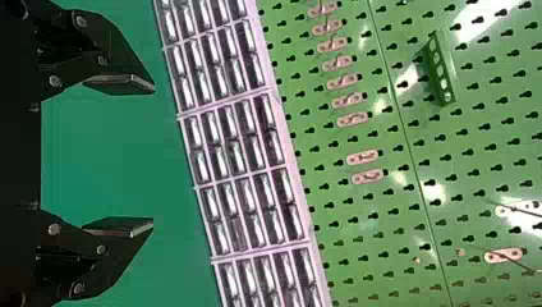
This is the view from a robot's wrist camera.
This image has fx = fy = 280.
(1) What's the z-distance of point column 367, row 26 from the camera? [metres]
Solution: 0.689 metres.
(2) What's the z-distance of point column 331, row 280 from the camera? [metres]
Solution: 0.707 metres.
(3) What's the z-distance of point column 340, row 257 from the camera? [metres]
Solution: 0.703 metres.
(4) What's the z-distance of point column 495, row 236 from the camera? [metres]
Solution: 0.638 metres.
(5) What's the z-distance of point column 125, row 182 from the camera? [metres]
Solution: 0.423 metres.
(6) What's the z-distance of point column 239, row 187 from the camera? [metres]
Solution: 0.592 metres.
